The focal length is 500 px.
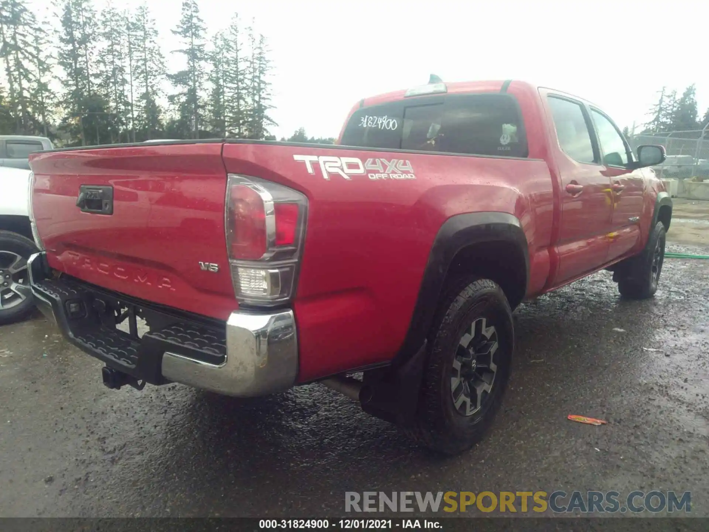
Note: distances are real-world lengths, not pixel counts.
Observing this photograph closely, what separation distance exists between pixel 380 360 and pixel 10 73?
4042 centimetres

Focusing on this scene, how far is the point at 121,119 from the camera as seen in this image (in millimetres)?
36875

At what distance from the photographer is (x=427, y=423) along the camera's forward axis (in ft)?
7.51

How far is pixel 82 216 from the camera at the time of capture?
2336 mm

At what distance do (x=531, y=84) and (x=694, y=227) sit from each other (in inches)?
408

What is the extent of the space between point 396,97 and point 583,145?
4.78ft

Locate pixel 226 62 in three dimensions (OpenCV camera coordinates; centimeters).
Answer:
(-973, -1547, 3834)

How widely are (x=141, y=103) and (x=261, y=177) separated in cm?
4196

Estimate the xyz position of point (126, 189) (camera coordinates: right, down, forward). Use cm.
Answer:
(-93, -31, 206)

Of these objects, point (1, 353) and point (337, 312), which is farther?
point (1, 353)

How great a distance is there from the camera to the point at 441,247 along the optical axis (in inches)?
84.8

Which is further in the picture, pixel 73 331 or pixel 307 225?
pixel 73 331

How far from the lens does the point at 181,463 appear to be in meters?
2.48

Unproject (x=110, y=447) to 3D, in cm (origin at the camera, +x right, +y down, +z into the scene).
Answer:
(-127, 95, 262)

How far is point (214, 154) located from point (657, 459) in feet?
8.31

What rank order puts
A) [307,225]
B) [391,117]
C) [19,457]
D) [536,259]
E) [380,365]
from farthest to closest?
[391,117], [536,259], [19,457], [380,365], [307,225]

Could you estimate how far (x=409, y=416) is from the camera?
7.25 feet

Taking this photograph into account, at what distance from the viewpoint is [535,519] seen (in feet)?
6.93

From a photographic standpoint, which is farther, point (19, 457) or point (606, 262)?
point (606, 262)

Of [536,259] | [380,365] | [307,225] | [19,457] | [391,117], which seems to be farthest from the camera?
[391,117]

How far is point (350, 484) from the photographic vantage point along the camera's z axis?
2.31m

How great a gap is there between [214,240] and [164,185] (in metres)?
0.36

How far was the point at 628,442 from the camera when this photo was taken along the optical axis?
8.70ft
